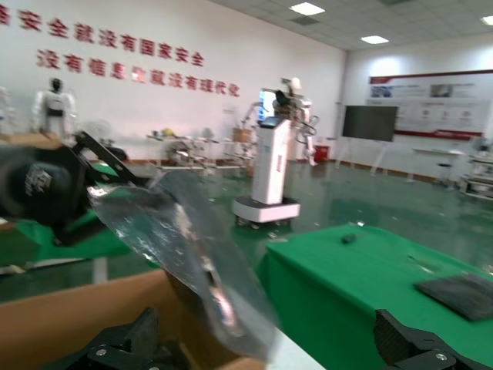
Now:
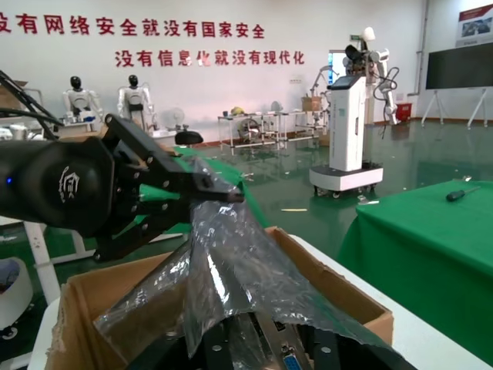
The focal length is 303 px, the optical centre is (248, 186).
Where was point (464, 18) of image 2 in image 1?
[373, 82]
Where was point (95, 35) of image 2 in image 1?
[17, 27]
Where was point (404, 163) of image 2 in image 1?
[319, 200]
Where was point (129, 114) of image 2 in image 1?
[46, 119]
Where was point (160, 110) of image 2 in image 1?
[84, 120]
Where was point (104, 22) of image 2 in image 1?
[29, 17]
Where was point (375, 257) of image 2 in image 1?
[279, 291]
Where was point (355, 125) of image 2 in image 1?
[278, 162]
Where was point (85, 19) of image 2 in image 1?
[5, 8]
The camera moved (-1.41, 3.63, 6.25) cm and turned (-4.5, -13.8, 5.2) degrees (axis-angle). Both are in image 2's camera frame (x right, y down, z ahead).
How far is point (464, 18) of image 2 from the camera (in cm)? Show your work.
Same point in image 1: (373, 82)
Lens distortion: small
Without the rotation = (373, 82) rotated by (4.5, 13.8, -5.2) degrees = (463, 20)
Parallax in y = 20 - 18 = 2 px, too small to triangulate
Depth by eye ≈ 655.5 cm
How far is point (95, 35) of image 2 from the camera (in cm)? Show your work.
Same point in image 1: (17, 27)
Lens distortion: small
Without the rotation = (17, 27) rotated by (4.5, 13.8, -5.2) degrees = (98, 37)
Parallax in x = 98 - 95 = 3 px, too small to triangulate
Depth by eye ≈ 518.6 cm
